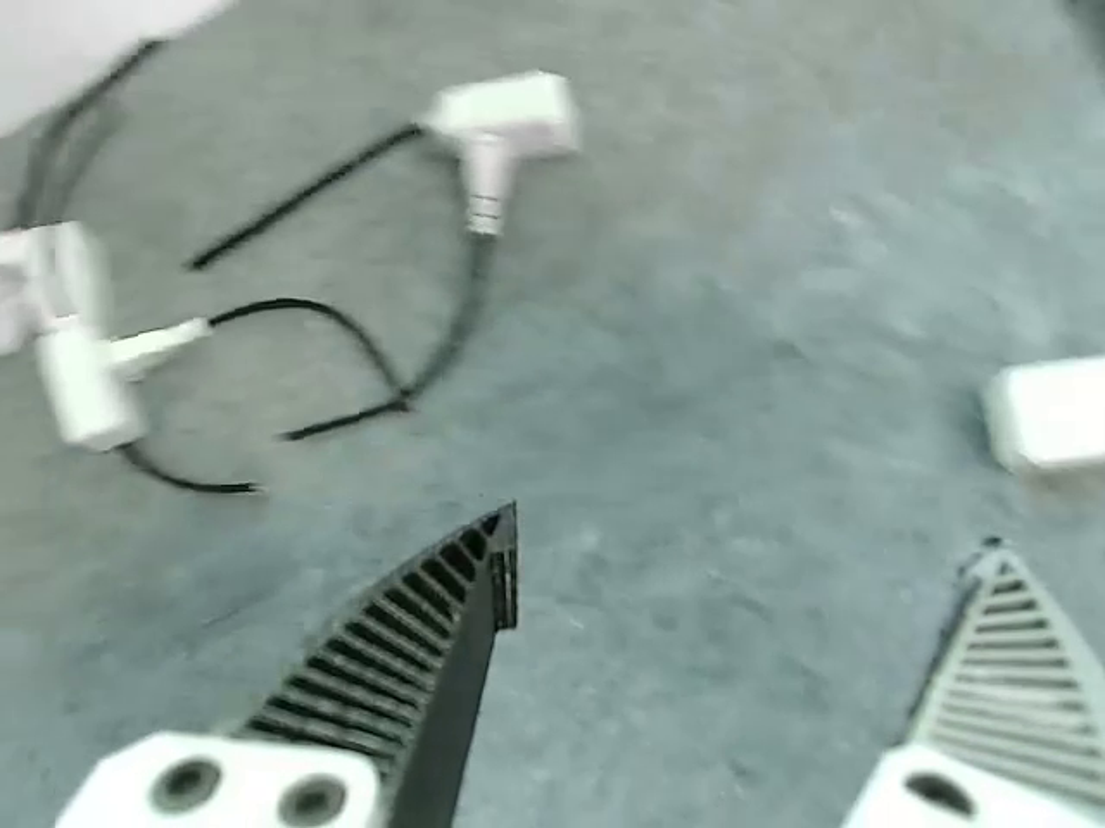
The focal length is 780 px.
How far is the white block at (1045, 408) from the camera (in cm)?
23.9
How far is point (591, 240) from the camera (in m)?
0.31
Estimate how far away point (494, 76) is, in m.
0.34
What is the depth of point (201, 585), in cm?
31.7
